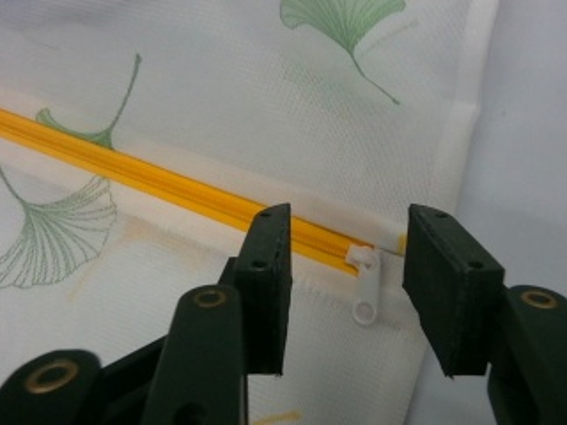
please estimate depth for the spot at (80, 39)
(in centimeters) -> 18.3 centimeters
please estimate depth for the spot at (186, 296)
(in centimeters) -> 7.2 centimeters
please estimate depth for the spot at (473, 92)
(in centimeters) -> 15.2 centimeters
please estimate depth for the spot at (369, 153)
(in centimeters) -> 14.8 centimeters
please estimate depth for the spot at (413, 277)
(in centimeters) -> 9.1 centimeters
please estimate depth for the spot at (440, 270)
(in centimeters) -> 7.7 centimeters
